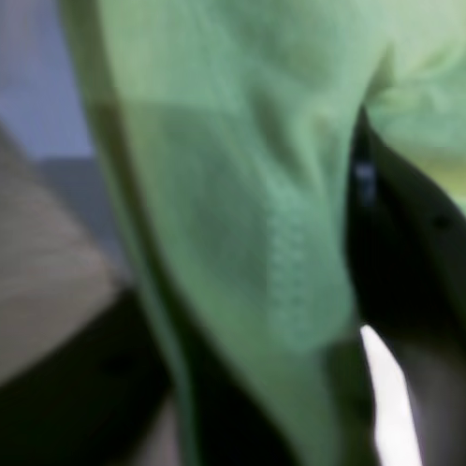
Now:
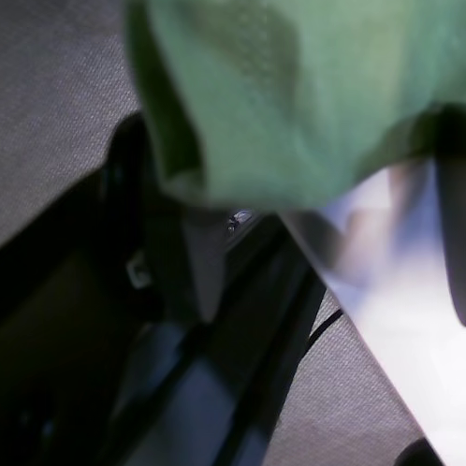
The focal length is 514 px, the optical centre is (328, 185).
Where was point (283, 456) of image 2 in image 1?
out of view
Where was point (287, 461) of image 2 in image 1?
out of view
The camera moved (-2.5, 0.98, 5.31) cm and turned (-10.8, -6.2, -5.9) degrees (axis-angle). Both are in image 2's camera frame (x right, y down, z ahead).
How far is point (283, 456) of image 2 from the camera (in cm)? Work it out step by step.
Match in image 1: out of view, so can't triangulate
Depth ≈ 100.5 cm
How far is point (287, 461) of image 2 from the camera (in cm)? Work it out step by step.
Match in image 1: out of view, so can't triangulate
Depth ≈ 100.6 cm
